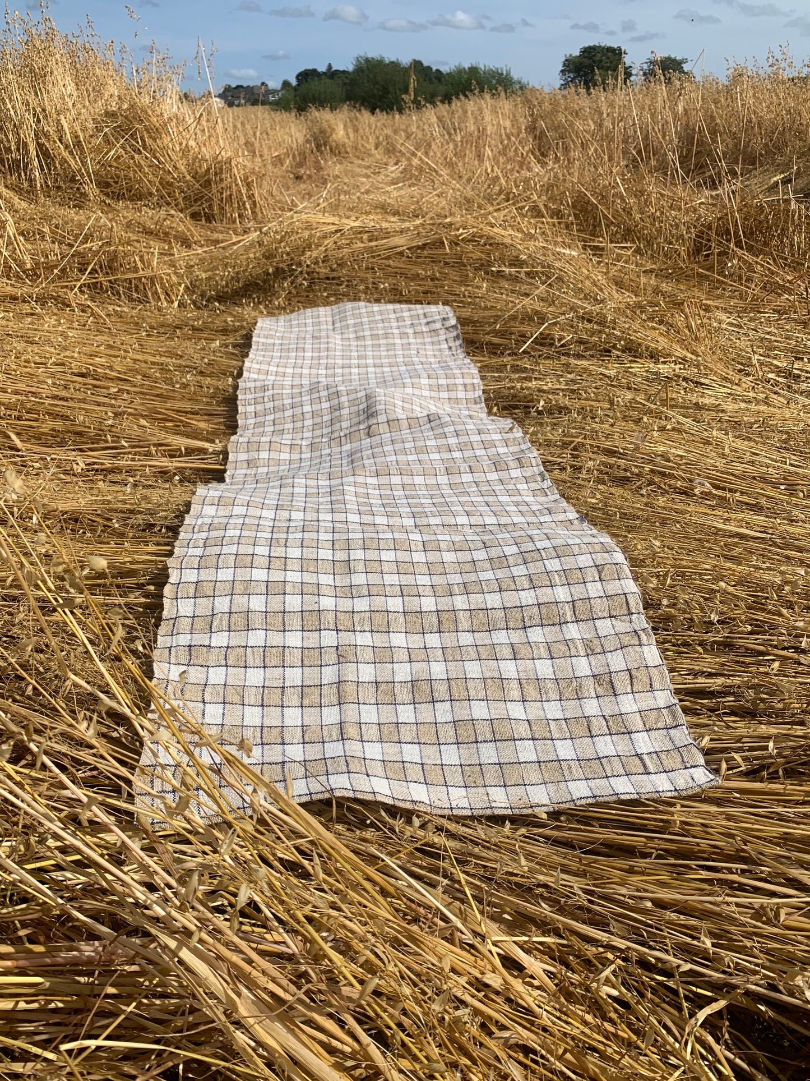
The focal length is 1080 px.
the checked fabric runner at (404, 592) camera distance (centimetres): 171.6
